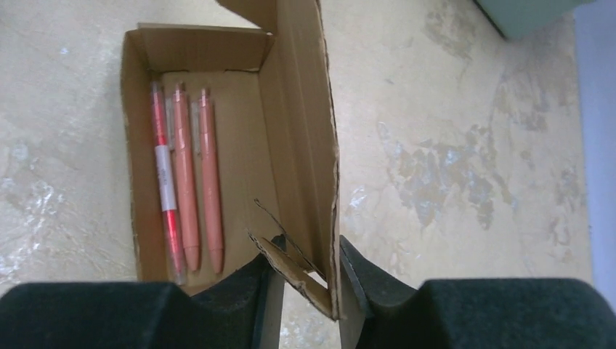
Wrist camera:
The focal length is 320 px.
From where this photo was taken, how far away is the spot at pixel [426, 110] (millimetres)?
The depth is 357 mm.
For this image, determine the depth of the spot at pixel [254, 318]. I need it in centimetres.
Roughly 7.9 cm from the viewpoint.
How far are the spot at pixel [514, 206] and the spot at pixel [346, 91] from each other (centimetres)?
Close to 24.6 cm.
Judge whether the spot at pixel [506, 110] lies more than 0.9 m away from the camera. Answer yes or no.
No.
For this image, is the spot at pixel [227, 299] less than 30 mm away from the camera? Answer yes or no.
No.
